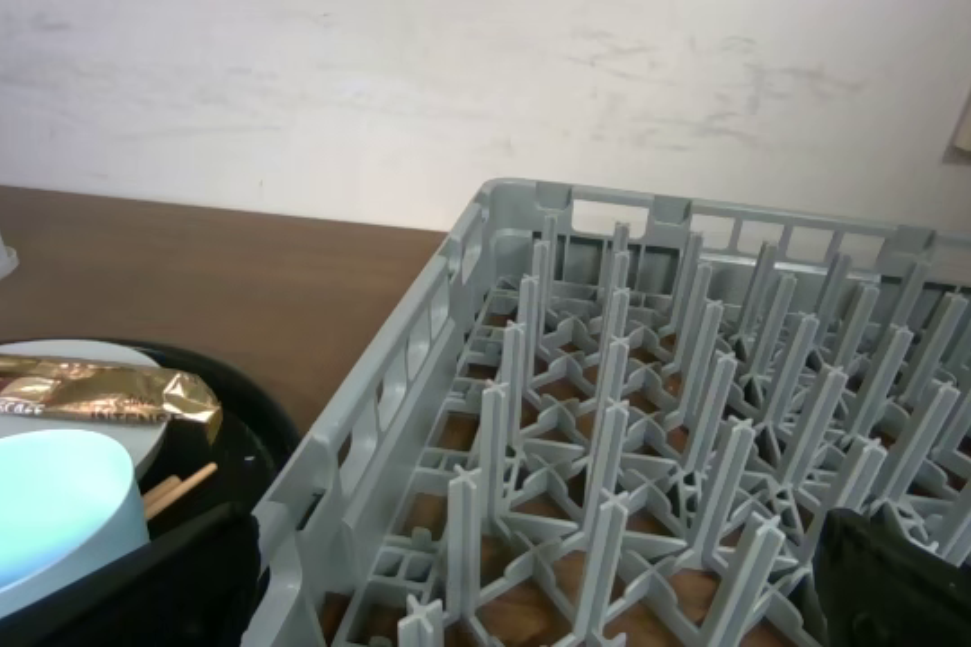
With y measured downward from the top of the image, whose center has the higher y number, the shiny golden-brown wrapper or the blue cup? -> The blue cup
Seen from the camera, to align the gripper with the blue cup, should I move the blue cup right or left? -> Right
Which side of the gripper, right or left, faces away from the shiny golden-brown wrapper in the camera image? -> Right
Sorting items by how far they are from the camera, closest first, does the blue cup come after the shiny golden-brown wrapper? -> No
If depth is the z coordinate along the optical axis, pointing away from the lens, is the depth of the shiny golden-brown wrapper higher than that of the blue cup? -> Yes
